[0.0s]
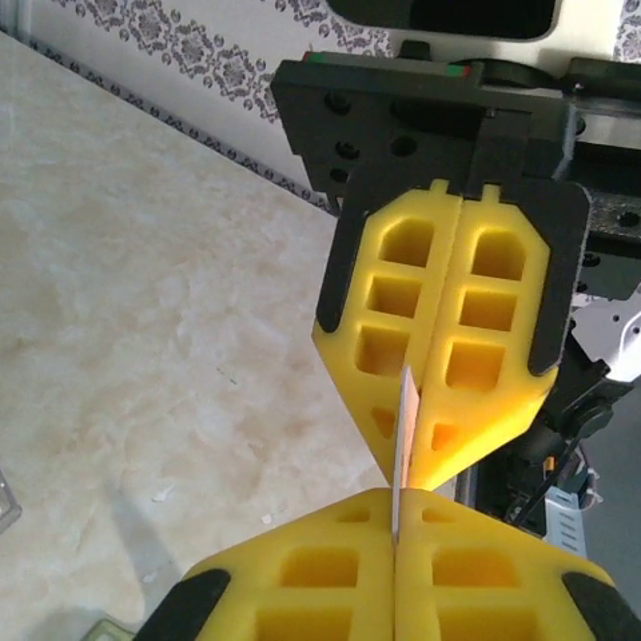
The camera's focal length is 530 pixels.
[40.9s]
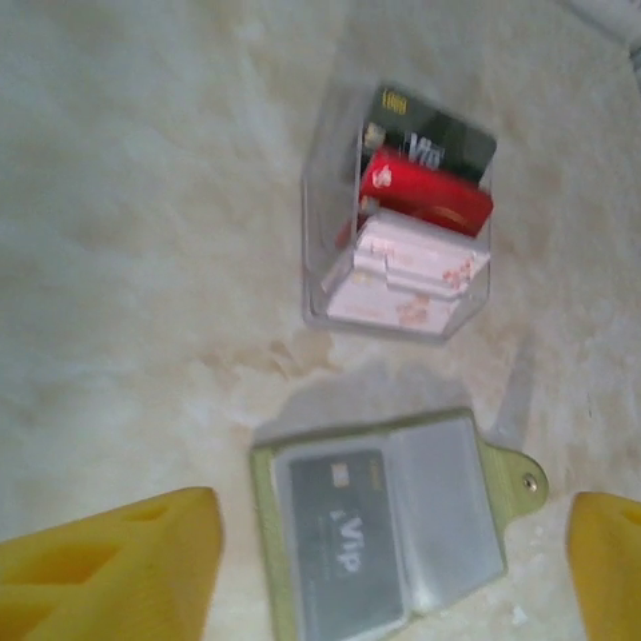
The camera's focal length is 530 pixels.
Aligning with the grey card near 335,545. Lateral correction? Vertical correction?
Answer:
left 1.1 inches and down 5.4 inches
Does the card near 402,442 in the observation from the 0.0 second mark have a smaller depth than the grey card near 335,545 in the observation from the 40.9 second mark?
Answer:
yes
